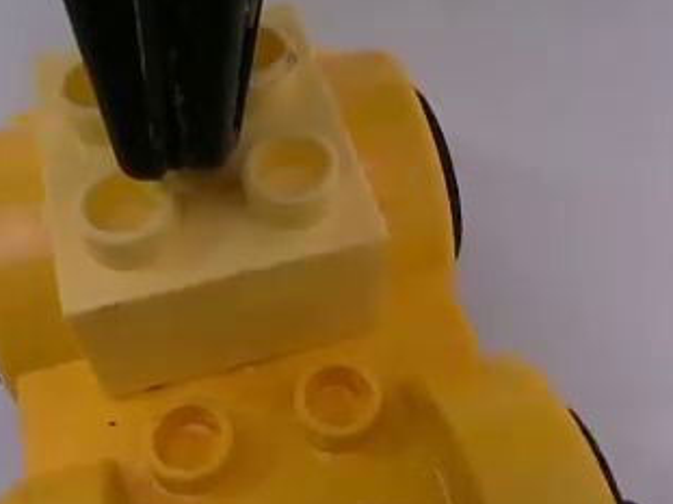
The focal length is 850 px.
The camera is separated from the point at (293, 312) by 9.2 centimetres.
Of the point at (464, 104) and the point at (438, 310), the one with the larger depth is the point at (464, 104).
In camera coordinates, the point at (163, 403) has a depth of 9.3 centimetres.
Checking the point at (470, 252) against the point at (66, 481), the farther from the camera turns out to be the point at (470, 252).
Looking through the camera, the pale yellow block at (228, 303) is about 8.8 centimetres away.
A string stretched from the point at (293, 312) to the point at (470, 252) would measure 4.5 centimetres.
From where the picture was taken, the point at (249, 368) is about 9.6 centimetres away.
